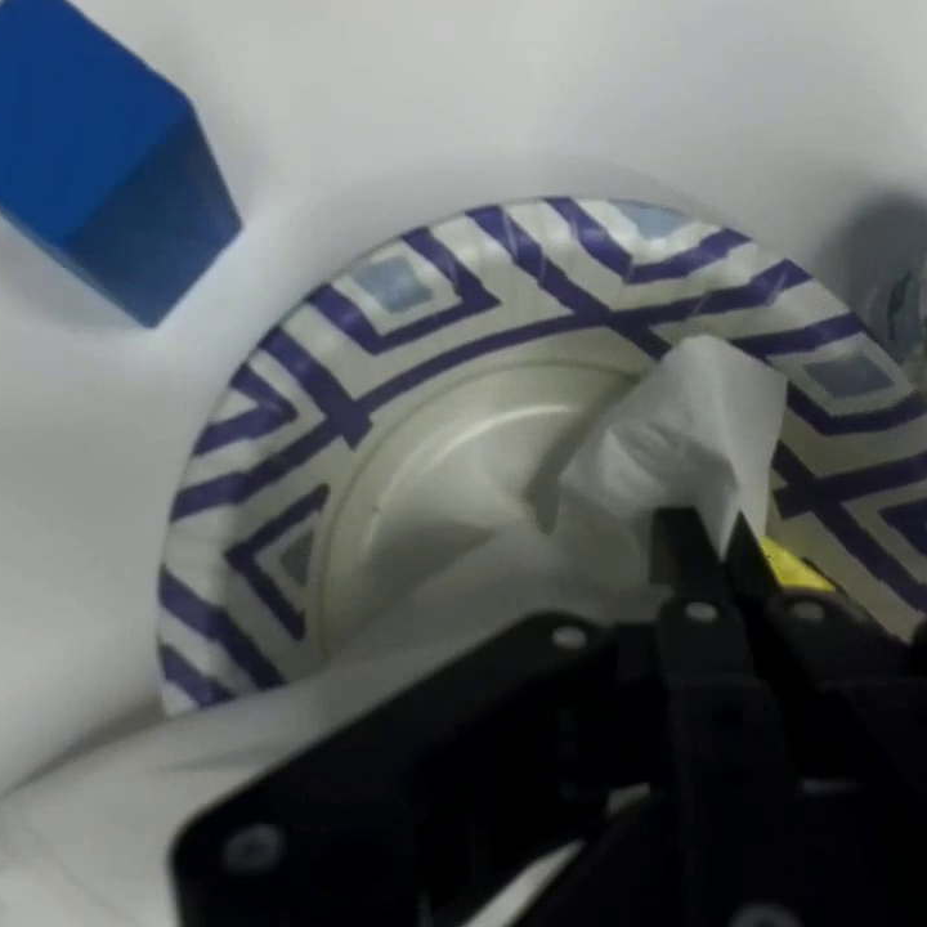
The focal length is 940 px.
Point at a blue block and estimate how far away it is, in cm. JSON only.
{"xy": [67, 143], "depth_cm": 14.0}
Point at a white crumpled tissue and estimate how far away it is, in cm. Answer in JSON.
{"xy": [664, 443], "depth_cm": 17.3}
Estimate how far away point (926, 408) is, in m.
0.186
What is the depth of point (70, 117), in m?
0.140
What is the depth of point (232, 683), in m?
0.184
